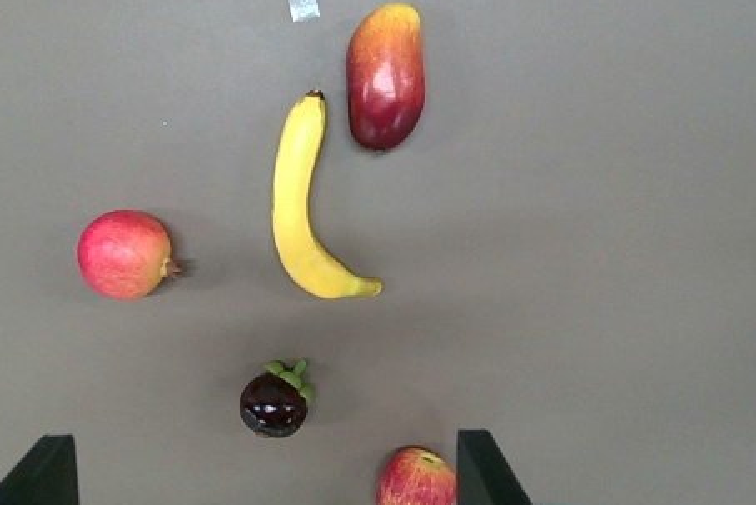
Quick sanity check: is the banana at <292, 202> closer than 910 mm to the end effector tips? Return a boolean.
True

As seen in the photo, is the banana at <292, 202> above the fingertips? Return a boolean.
True

